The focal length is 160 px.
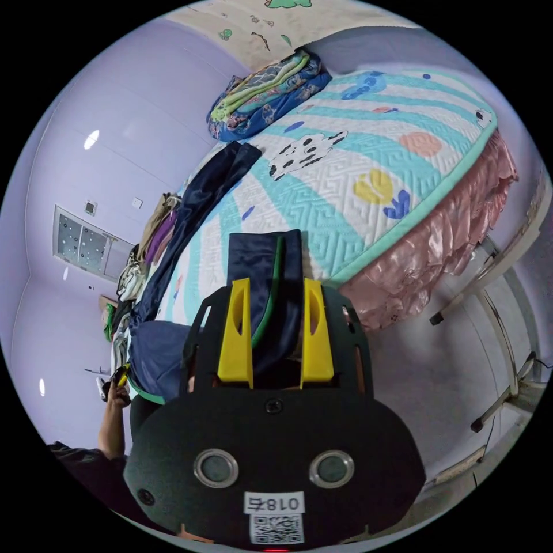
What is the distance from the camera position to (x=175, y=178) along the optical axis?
4.016 feet

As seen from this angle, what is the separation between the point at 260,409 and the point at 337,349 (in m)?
0.043

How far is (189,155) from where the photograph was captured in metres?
1.116

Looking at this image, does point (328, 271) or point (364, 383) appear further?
point (328, 271)

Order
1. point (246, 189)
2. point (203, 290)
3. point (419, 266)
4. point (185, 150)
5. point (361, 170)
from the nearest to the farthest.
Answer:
1. point (361, 170)
2. point (419, 266)
3. point (203, 290)
4. point (246, 189)
5. point (185, 150)

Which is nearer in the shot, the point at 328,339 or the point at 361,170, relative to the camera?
the point at 328,339

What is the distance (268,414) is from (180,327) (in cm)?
34.6

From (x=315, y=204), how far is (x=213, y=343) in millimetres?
208

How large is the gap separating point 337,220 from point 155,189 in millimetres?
1867

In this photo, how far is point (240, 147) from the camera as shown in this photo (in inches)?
16.37

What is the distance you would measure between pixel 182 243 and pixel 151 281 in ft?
0.847

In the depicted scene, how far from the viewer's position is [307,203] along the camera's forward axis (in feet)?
0.697

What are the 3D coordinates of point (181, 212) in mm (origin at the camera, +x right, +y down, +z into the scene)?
(-350, -246, 498)

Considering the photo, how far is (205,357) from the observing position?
0.064 m

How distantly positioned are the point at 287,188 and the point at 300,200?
0.186 feet

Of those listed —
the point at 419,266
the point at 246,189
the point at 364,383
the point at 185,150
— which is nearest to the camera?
the point at 364,383

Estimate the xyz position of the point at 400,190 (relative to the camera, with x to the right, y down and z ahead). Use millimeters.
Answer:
(153, -112, 149)

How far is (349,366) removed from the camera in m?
0.061

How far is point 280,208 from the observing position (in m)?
0.246

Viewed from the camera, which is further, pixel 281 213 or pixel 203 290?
pixel 203 290

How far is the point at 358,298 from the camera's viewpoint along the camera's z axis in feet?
0.755

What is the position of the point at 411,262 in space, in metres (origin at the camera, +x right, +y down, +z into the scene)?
(0.208, -0.028, 0.202)

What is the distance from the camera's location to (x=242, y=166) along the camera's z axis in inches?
16.88
